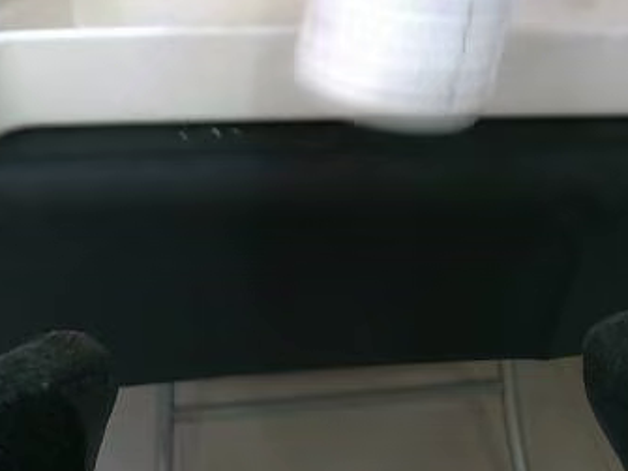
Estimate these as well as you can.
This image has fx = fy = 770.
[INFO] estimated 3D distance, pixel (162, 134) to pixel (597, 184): 153 millimeters
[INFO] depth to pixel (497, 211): 275 millimeters
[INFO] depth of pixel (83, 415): 85 millimeters
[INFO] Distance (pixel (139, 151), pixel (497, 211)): 127 millimeters
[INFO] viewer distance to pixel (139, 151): 258 millimeters
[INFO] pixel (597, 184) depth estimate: 273 millimeters
